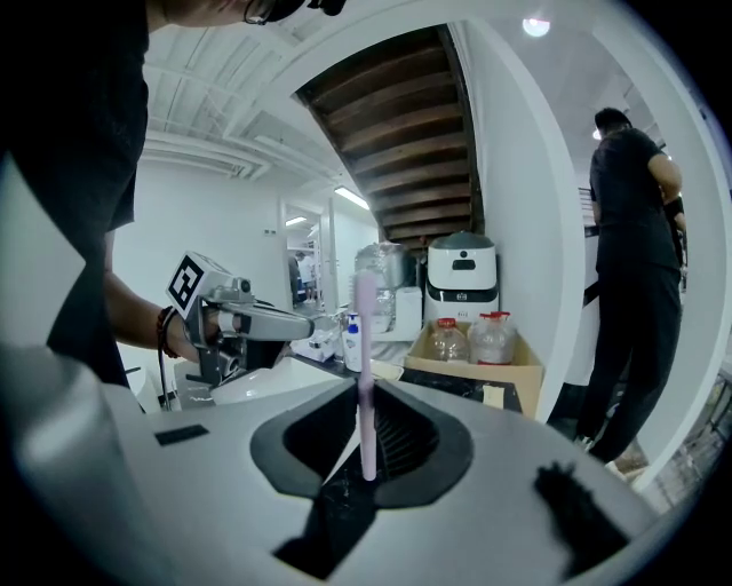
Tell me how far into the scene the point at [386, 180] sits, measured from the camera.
Maybe 1.72 metres.
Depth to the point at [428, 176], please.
It's about 1.52 metres away.
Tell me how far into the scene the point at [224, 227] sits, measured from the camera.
Close to 1.69 metres.
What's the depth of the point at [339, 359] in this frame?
0.54 metres or so.
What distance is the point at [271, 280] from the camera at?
2.30 metres, roughly.
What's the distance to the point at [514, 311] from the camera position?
The depth is 0.87 metres.
